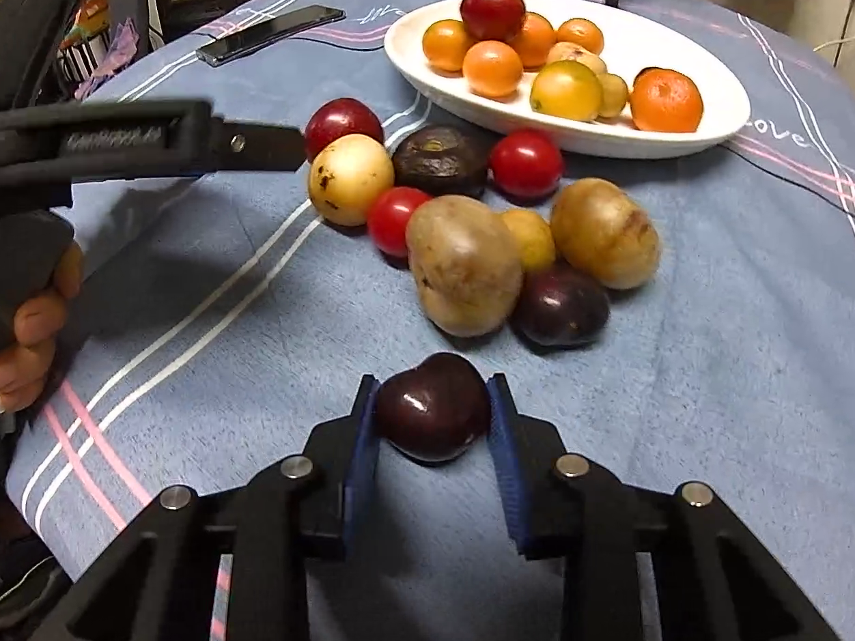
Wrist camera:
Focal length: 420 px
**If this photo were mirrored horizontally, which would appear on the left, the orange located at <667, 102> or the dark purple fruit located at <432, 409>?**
The orange.

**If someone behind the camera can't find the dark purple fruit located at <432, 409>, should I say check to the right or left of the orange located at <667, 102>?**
Left.

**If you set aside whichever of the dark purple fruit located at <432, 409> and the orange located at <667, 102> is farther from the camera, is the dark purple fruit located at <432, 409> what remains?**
Yes.

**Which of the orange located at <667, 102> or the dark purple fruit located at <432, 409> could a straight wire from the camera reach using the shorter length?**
The dark purple fruit.

